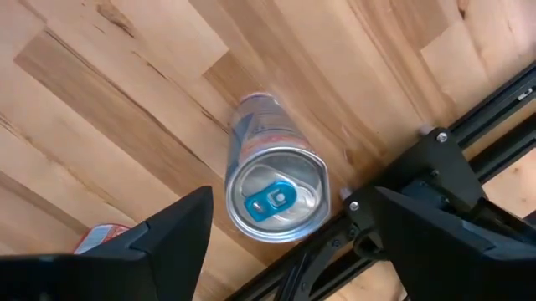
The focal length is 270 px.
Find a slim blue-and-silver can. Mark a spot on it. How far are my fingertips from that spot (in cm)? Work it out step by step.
Where the fingertips would meet: pixel (299, 197), depth ≈ 10.9 cm
Slim blue-and-silver can: pixel (276, 176), depth ≈ 12.9 cm
Forward = object depth - fingertip depth = 12.9 - 10.9 = 2.0 cm
Right of the fingertips ≈ -0.9 cm
Down from the fingertips ≈ -0.6 cm
Total distance = √(forward² + right² + down²) = √(2.0² + (-0.9)² + (-0.6)²) = 2.3 cm
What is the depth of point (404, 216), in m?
0.083
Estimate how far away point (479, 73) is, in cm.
26.5
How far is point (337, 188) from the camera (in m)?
0.291
